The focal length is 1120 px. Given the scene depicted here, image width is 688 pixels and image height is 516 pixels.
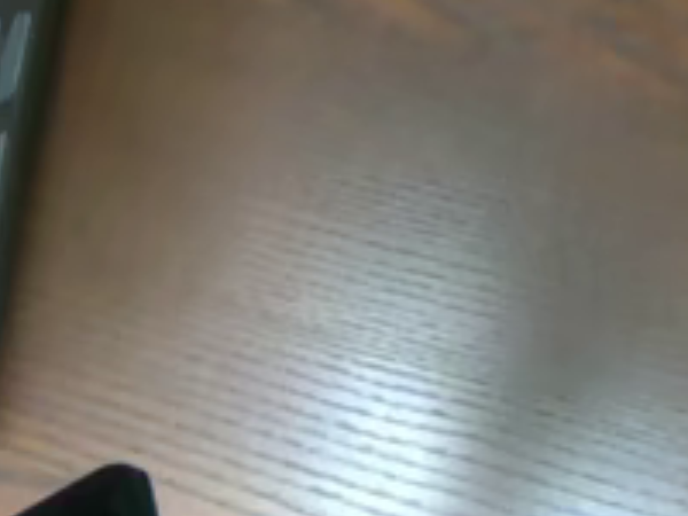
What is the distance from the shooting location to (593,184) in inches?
14.52

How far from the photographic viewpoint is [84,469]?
436mm

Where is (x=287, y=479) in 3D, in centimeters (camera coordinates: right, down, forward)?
(-1.7, 7.7, 42.1)

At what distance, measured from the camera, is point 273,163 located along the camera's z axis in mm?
392

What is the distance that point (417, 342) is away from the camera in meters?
0.397

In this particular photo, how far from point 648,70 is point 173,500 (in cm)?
22.6

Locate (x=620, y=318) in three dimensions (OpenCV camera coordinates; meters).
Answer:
(0.095, 0.021, 0.379)

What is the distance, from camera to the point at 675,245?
36.8 centimetres

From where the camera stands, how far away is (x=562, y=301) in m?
0.382

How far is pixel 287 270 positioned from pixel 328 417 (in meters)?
0.055

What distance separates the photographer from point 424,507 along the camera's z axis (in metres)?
0.412

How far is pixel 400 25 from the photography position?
0.370 meters

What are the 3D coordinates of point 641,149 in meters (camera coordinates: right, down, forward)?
(0.099, -0.036, 0.362)

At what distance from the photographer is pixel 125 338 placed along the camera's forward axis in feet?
1.377
